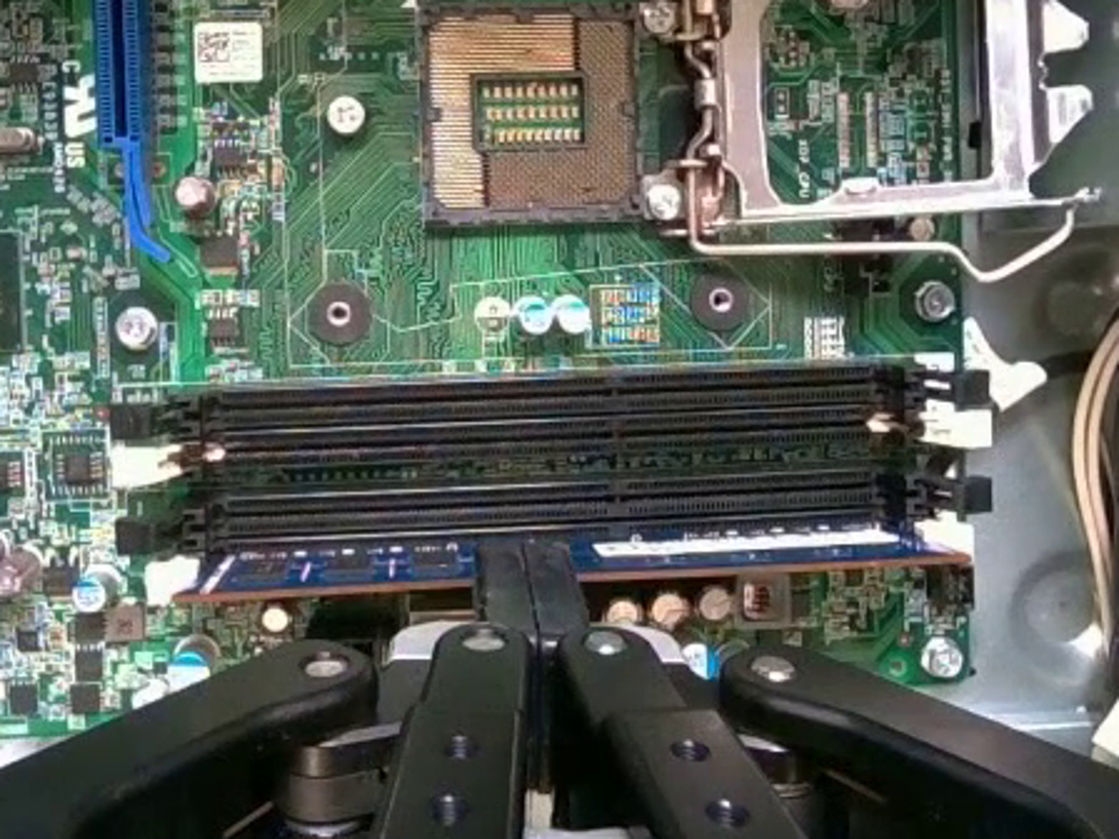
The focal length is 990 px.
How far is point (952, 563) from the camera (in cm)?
17.7
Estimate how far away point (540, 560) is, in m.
0.163
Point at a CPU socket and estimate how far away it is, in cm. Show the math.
Location: (513, 116)
Edges: (530, 6), (530, 220)
Size in the image = 220 - 6 = 214 px
Actual size ≈ 4.1 cm
Distance = focal length × actual size / size in the image = 990 × 4.1 / 214 = 19.0 cm
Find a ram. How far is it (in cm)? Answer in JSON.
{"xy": [725, 555], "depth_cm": 17.5}
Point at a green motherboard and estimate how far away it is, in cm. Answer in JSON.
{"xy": [328, 203], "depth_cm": 19.1}
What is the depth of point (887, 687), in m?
0.108
